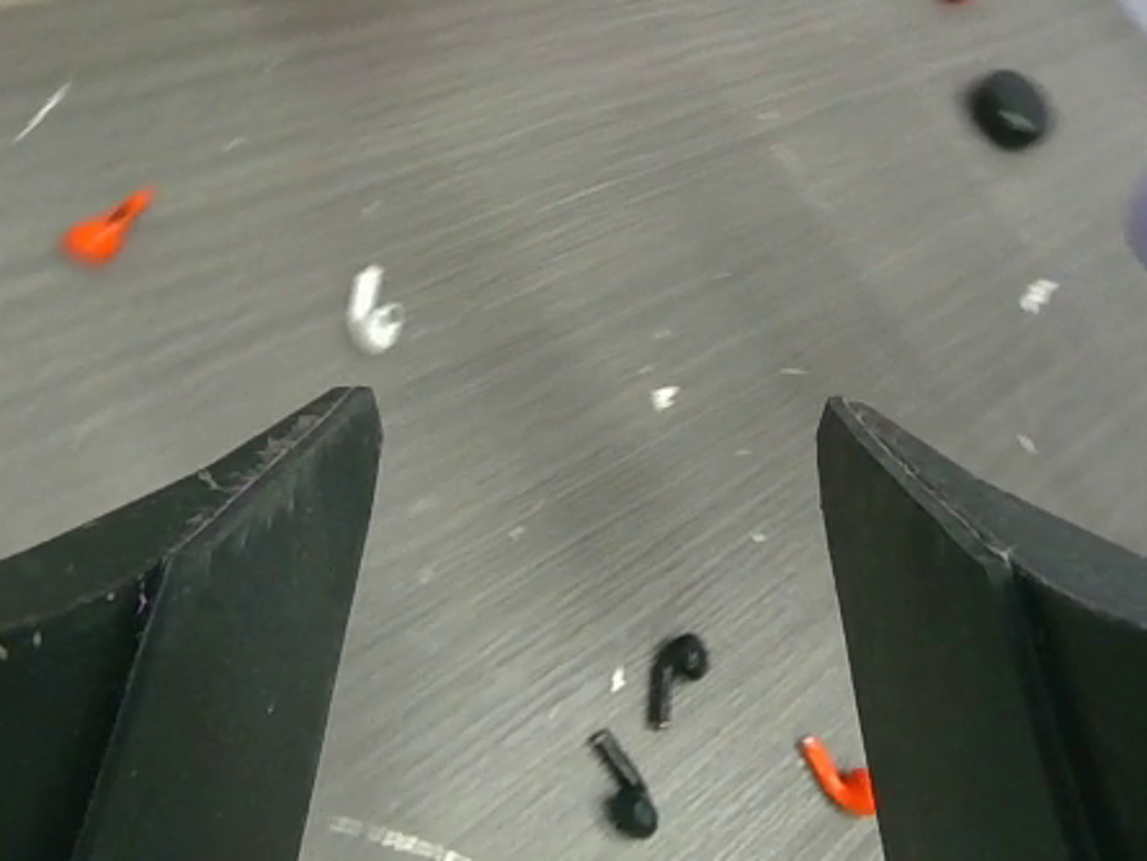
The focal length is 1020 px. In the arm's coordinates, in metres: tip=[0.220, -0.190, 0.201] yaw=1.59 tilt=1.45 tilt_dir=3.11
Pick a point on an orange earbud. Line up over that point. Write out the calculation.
Orange earbud: pixel (96, 241)
Spot straight below the gripper: (343, 664)
Offset right in the picture ≈ -0.097 m
Offset up in the picture ≈ 0.115 m
Picture right, in the arm's axes = (cos(yaw), sin(yaw)) = (cos(1.59), sin(1.59)) = (-0.019, 1.000)
Picture up, in the arm's axes = (-sin(yaw), cos(yaw)) = (-1.000, -0.019)
Move = offset right × picture right + offset up × picture up = -0.097 × (-0.019, 1.000) + 0.115 × (-1.000, -0.019) = (-0.113, -0.099) m
Target = tip + move = (0.220, -0.190) + (-0.113, -0.099) = (0.107, -0.289) m
Length of the move = √((-0.113)² + (-0.099)²) = 0.150 m
Lined up before the move (within 0.02 m)? 0.150 ≥ 0.02, so no
